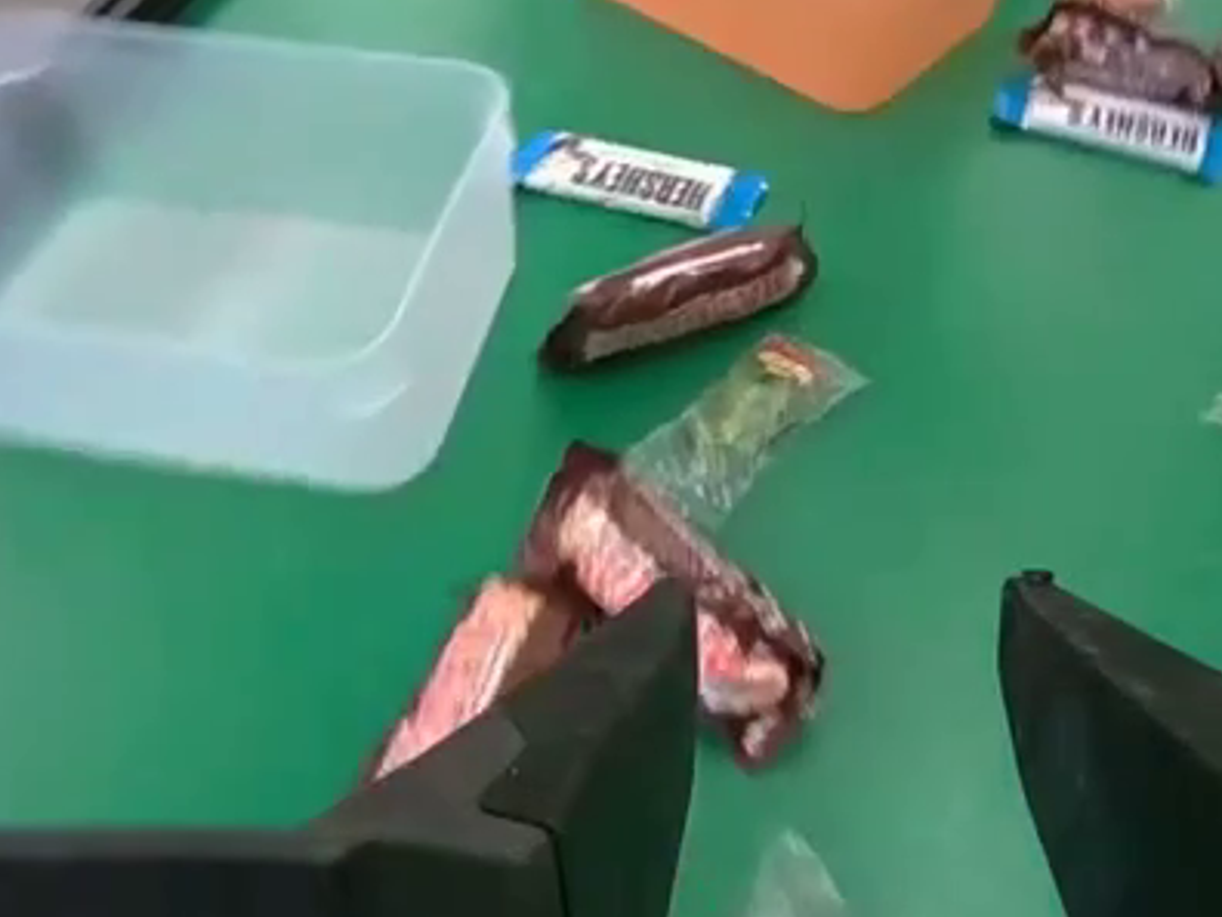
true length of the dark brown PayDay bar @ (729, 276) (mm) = 89
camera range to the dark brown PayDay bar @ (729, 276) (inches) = 12
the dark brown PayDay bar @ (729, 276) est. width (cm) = 3
